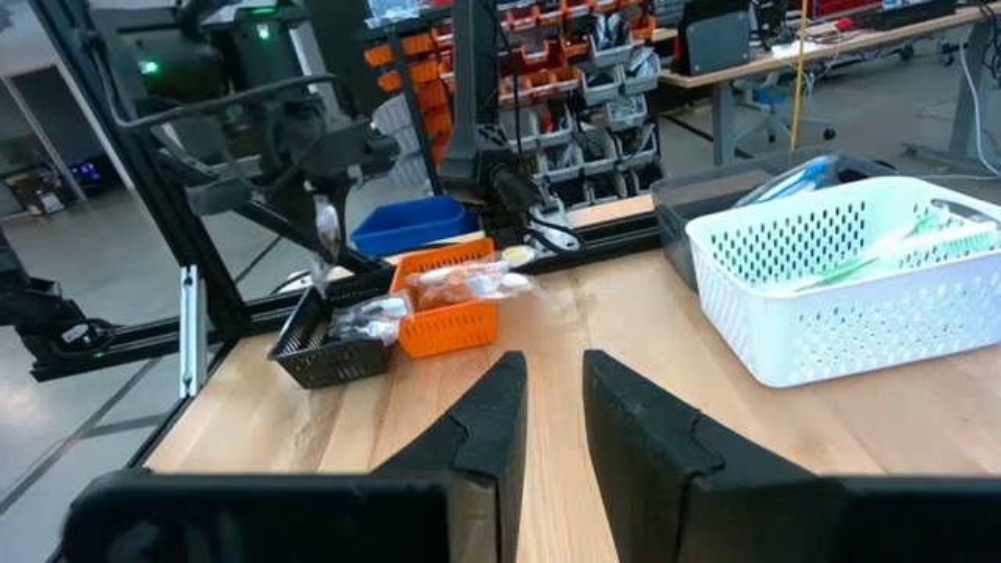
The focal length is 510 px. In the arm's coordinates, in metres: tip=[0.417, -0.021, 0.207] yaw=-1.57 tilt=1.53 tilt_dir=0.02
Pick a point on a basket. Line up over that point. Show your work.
Basket: pixel (815, 335)
Where the gripper would land: below the image
Error right in the image ≈ 0.166 m
Error up in the image ≈ 0.199 m
Image right, in the arm's axes = (cos(yaw), sin(yaw)) = (cos(-1.57), sin(-1.57)) = (0.001, -1.000)
Image up, in the arm's axes = (-sin(yaw), cos(yaw)) = (1.000, 0.001)
Move = error right * image right + error up * image up = 0.166 * (0.001, -1.000) + 0.199 * (1.000, 0.001) = (0.199, -0.166) m
Target = tip + move = (0.417, -0.021) + (0.199, -0.166) = (0.616, -0.187) m
Length of the move = sqrt(0.199^2 + (-0.166)^2) = 0.259 m
Lined up before moving (within 0.02 m)? 0.259 >= 0.02, so no
